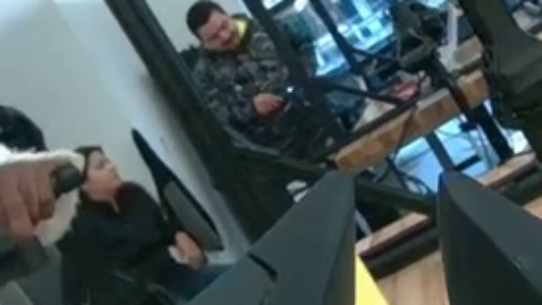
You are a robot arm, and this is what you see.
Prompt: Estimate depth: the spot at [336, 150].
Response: around 6.2 feet

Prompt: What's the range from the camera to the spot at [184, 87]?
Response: around 2.7 feet

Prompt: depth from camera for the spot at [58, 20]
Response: around 12.3 feet

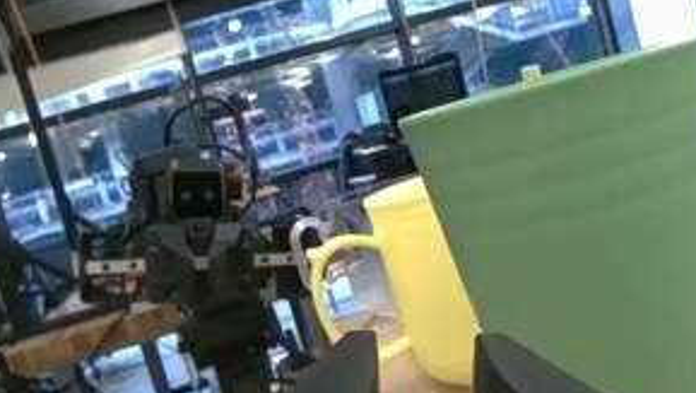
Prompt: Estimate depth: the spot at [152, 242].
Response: around 1.9 feet

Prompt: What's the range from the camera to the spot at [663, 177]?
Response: around 0.6 feet

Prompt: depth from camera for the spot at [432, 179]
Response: around 0.7 feet

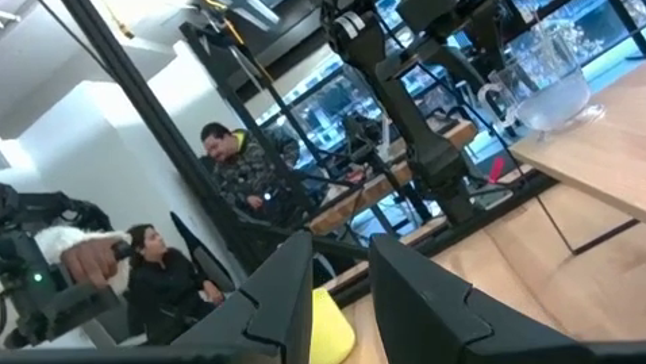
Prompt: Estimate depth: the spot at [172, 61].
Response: around 13.0 feet

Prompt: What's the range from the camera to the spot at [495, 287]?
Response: around 1.8 feet

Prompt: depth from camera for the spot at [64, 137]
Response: around 12.1 feet

